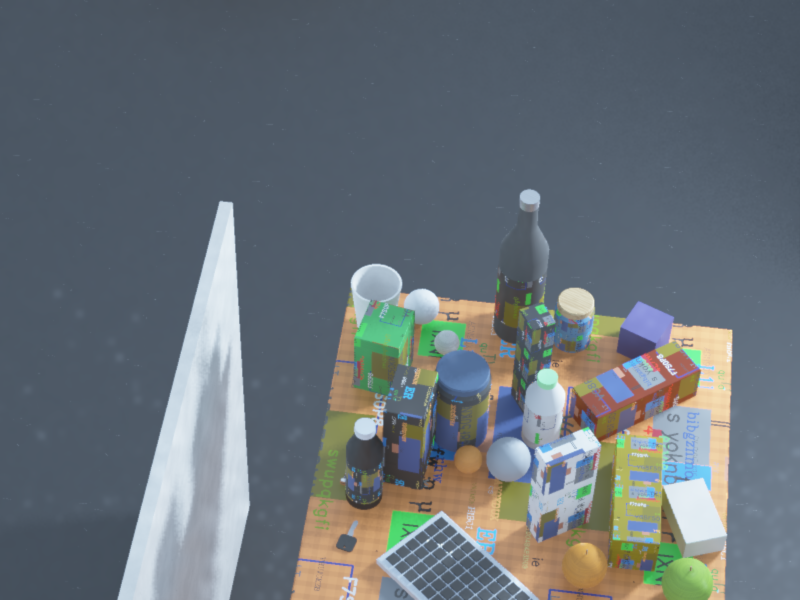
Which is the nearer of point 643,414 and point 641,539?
point 641,539

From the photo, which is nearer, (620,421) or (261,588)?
(620,421)

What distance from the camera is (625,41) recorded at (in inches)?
187.15

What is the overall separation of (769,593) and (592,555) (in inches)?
36.87

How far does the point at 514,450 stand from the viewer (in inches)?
120.55

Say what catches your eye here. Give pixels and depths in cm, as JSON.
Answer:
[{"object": "key", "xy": [347, 539], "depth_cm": 302.6}, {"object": "box", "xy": [693, 518], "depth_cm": 302.1}]

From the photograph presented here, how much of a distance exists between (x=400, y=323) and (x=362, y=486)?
27.4cm

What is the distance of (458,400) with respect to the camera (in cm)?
303.6

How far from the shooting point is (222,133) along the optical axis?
14.851ft

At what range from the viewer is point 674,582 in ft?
9.595

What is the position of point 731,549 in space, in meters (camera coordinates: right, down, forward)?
(0.620, 0.466, 3.839)

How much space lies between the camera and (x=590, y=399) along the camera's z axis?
312.9 centimetres

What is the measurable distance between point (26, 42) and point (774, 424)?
1918 millimetres

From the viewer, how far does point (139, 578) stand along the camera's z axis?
2801 mm

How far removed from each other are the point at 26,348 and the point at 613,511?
1.561 m

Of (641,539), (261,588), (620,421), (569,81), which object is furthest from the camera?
(569,81)

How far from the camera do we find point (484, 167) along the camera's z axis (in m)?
4.477

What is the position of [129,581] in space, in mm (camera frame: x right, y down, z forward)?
(-367, 382, 2787)
